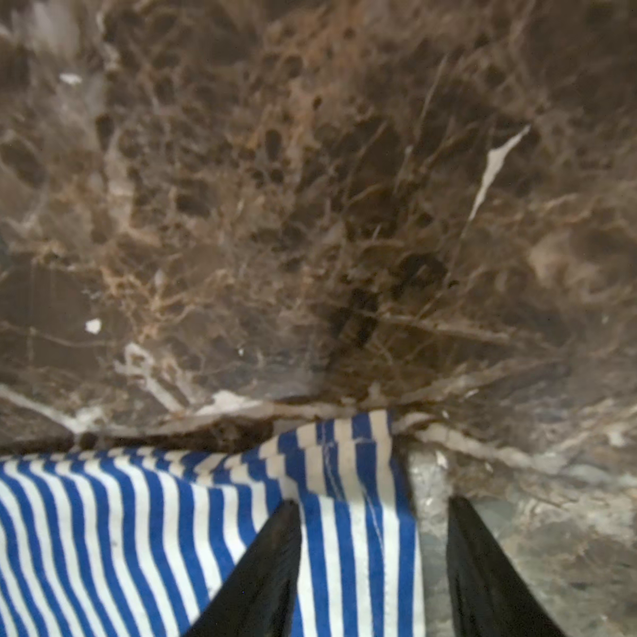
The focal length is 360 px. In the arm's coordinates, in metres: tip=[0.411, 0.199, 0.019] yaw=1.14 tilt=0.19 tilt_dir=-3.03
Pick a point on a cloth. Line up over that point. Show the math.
Cloth: at (88, 542)
Where the gripper would land: (376, 508)
Offset right in the image ≈ -0.091 m
Offset up in the image ≈ -0.021 m
Image right, in the arm's axes = (cos(yaw), sin(yaw)) = (cos(1.14), sin(1.14)) = (0.418, 0.909)
Image up, in the arm's axes = (-sin(yaw), cos(yaw)) = (-0.909, 0.418)
Move = offset right × image right + offset up × image up = -0.091 × (0.418, 0.909) + (-0.021) × (-0.909, 0.418) = (-0.019, -0.091) m
New position = tip + move = (0.411, 0.199) + (-0.019, -0.091) = (0.392, 0.108) m
Length of the move = √((-0.019)² + (-0.091)²) = 0.093 m
Lined up before the move (within 0.02 m)? 0.093 ≥ 0.02, so no
